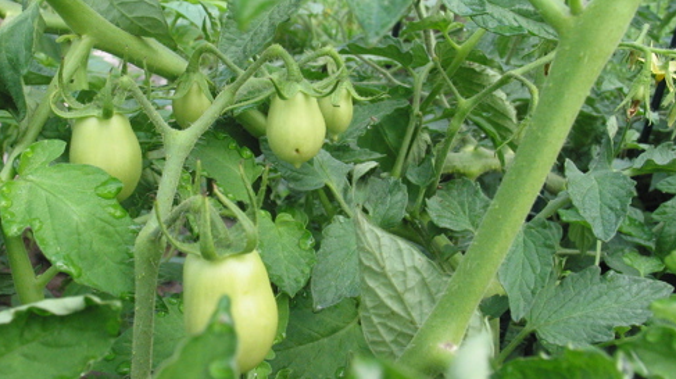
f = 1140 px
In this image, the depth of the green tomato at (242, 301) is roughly 459 mm.
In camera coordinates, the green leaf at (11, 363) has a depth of 425 mm.
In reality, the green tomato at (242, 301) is 40 mm wide.
